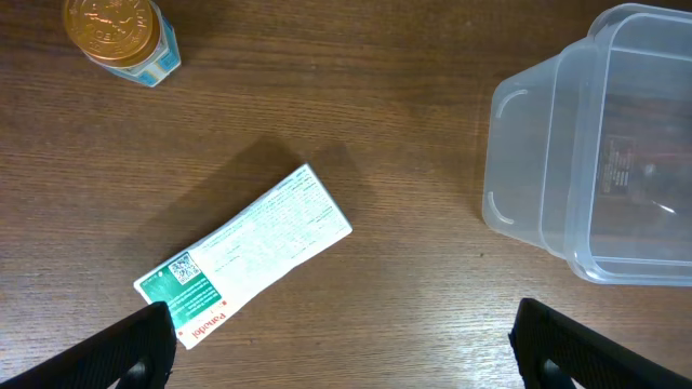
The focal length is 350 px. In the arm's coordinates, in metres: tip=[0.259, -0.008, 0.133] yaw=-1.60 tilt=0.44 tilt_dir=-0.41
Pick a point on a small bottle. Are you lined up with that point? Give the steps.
Small bottle: pixel (121, 32)
Where the gripper would land: (311, 242)
Gap right in the picture ≈ -0.092 m
Gap up in the picture ≈ 0.105 m
Picture right, in the arm's axes = (cos(yaw), sin(yaw)) = (cos(-1.60), sin(-1.60)) = (-0.029, -1.000)
Picture up, in the arm's axes = (-sin(yaw), cos(yaw)) = (1.000, -0.029)
Move = gap right · picture right + gap up · picture up = -0.092 · (-0.029, -1.000) + 0.105 · (1.000, -0.029) = (0.108, 0.089) m
Target = tip + move = (0.259, -0.008) + (0.108, 0.089) = (0.367, 0.081) m
Distance to move = √(0.108² + 0.089²) = 0.140 m
Lined up (within 0.02 m)? 0.140 ≥ 0.02, so no
